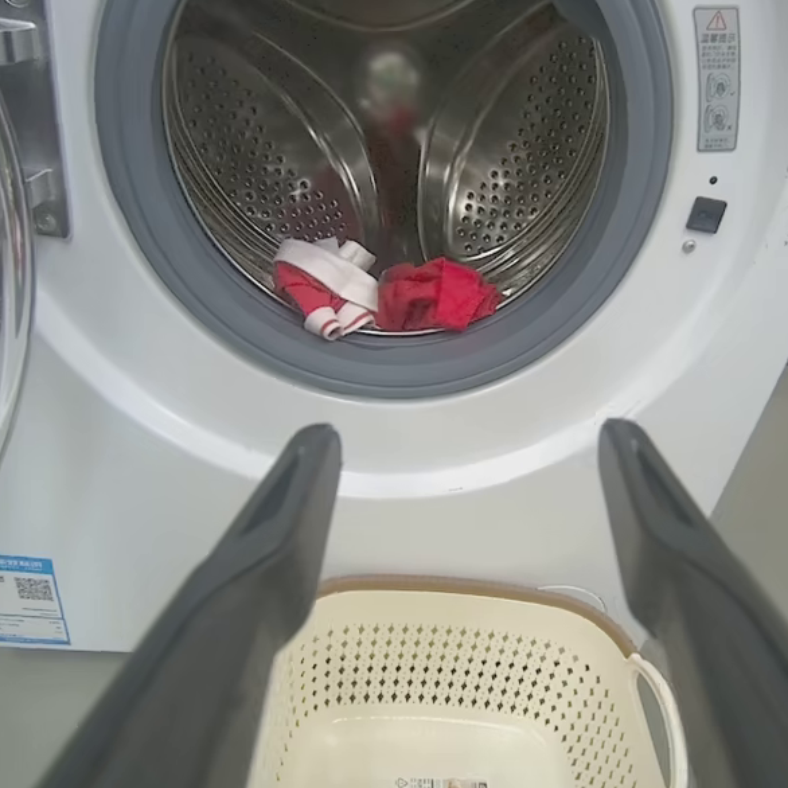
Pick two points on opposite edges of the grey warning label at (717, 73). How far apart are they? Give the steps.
True size ~ 8.1 cm
Edge pixels: (716, 6), (720, 150)
Apparent size = sqrt((720 - 716)**2 + (150 - 6)**2) = 144 px
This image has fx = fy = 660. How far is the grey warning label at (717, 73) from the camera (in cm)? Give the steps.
Distance from the camera = focal length * true size / apparent size = 660 * 8.1 / 144 = 37.1 cm
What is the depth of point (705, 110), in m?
0.385
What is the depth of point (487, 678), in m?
0.567
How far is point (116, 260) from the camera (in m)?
0.394
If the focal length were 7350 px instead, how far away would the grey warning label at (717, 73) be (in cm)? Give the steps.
Distance from the camera = focal length * true size / apparent size = 7350 * 8.1 / 144 = 413.4 cm
